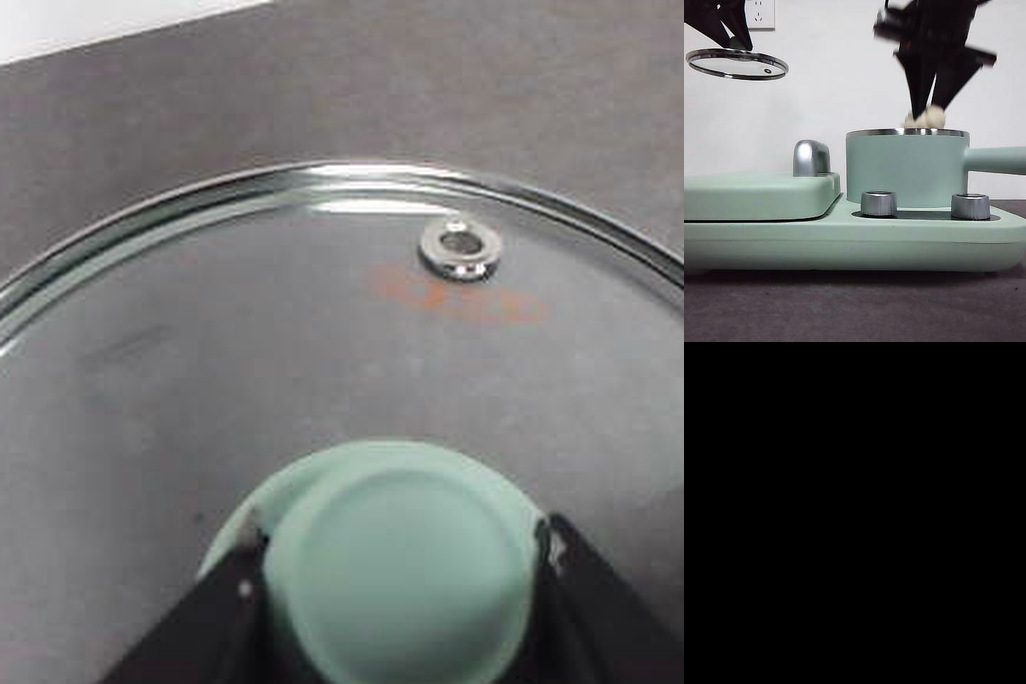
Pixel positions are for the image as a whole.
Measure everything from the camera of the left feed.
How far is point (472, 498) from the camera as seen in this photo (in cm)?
11.0

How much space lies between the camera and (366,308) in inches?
7.12

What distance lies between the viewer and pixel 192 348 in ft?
0.587

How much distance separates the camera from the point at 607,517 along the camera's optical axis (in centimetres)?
38.4

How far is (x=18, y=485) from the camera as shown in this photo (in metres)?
0.176

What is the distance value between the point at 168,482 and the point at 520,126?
366 mm

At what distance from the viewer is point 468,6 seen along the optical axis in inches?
21.28

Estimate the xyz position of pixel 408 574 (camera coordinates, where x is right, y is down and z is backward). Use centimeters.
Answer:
(0.7, 2.3, -10.6)

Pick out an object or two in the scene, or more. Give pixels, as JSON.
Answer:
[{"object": "glass lid", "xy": [343, 447]}]

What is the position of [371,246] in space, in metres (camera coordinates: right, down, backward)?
(0.005, -0.016, -0.177)

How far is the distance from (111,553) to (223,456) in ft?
0.079

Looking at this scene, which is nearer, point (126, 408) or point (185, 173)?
point (126, 408)

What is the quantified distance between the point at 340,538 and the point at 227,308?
7.7cm

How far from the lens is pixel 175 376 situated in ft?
0.590

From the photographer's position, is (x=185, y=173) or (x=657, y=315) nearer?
(x=657, y=315)

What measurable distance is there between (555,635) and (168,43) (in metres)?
0.469

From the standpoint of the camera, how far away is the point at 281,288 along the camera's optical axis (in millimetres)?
179

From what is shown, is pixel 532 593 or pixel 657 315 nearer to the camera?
pixel 532 593
